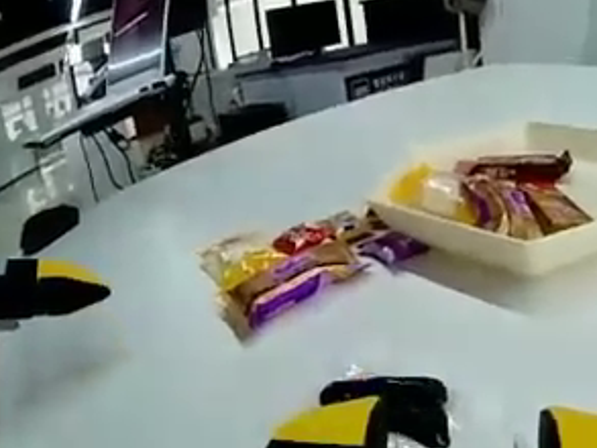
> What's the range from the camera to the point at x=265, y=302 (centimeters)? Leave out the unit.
22.8
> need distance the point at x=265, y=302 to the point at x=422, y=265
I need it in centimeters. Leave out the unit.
9.3
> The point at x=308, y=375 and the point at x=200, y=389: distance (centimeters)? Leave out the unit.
5.7
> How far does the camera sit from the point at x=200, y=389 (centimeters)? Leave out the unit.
19.8
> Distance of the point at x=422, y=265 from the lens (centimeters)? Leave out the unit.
24.1
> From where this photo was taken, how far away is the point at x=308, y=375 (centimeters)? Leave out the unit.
18.8
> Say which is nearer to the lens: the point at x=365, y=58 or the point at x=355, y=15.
point at x=365, y=58
